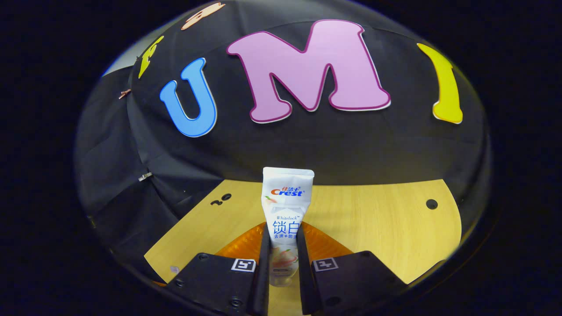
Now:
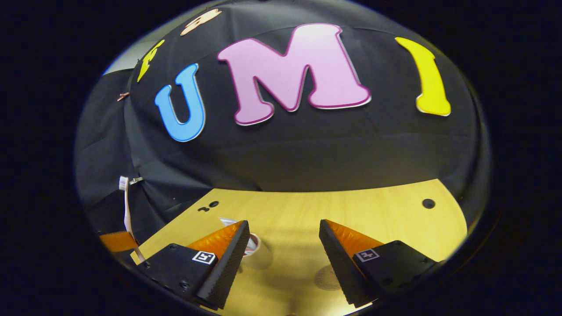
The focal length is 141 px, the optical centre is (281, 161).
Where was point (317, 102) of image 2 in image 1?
[337, 103]
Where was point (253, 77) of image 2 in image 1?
[270, 74]
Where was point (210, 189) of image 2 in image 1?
[221, 180]
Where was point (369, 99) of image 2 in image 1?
[389, 103]
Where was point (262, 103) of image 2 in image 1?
[280, 101]
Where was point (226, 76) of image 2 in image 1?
[239, 71]
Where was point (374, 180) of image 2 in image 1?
[384, 178]
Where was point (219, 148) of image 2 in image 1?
[233, 144]
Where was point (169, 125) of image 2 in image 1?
[177, 121]
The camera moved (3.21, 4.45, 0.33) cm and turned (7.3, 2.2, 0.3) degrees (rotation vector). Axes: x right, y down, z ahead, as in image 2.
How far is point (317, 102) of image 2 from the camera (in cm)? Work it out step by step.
In image 1: (337, 103)
Lens distortion: too large to triangulate
Estimated depth ≈ 30.4 cm
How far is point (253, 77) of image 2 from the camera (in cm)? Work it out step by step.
In image 1: (270, 74)
Lens distortion: too large to triangulate
Estimated depth ≈ 29.6 cm
